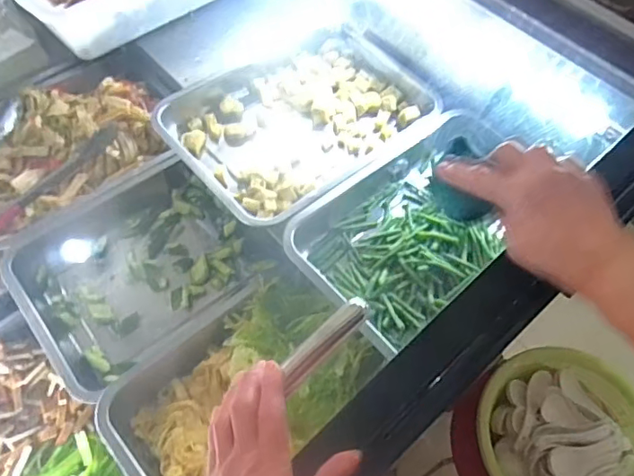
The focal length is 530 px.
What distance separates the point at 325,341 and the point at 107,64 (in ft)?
2.275

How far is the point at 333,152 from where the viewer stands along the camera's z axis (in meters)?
0.764

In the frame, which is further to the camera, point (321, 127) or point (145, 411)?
point (321, 127)

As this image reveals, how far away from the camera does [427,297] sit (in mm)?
625

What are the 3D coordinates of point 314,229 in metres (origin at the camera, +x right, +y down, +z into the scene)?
(-0.003, -0.011, 0.675)

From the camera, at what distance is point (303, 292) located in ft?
2.239

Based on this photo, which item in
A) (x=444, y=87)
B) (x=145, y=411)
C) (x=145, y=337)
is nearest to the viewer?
(x=145, y=411)

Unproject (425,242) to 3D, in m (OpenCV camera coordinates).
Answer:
(0.133, 0.005, 0.659)

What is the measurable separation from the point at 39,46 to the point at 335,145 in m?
0.554

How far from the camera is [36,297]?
27.50 inches

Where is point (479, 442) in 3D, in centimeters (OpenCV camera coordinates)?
(24.4, 30.8, 80.5)

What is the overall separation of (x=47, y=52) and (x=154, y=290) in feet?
1.640

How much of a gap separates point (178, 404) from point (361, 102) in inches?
19.02

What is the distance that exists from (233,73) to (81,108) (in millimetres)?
238

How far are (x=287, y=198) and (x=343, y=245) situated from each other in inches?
3.86

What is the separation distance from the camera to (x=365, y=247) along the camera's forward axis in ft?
2.197

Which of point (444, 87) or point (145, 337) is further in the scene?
point (444, 87)

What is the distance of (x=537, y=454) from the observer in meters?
0.806

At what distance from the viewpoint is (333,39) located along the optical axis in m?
0.854

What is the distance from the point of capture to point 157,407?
2.080 feet

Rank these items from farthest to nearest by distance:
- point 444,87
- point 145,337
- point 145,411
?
1. point 444,87
2. point 145,337
3. point 145,411

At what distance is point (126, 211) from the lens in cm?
77.8
